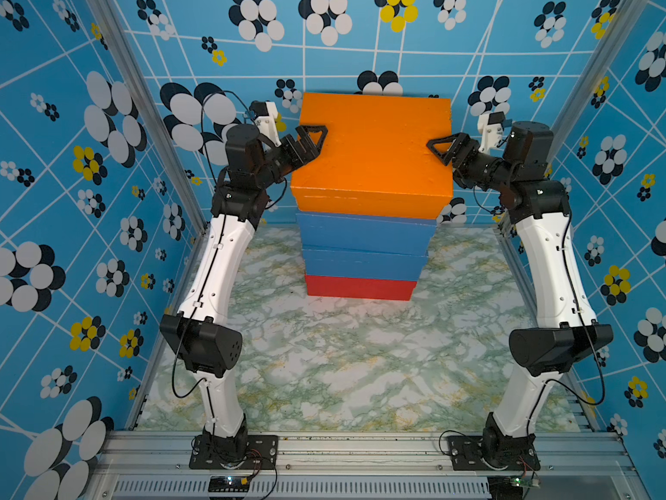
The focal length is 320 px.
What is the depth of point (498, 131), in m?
0.633
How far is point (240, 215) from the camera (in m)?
0.534
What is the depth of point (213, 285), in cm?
49.6
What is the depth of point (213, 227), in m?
0.530
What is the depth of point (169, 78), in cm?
85.7
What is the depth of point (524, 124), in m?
0.545
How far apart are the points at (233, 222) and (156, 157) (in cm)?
63.0
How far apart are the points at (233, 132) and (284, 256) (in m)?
0.635
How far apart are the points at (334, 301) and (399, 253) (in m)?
0.293
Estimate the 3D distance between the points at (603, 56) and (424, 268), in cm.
71.3
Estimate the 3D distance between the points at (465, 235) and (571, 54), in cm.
59.7
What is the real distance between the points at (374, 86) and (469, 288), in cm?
68.9
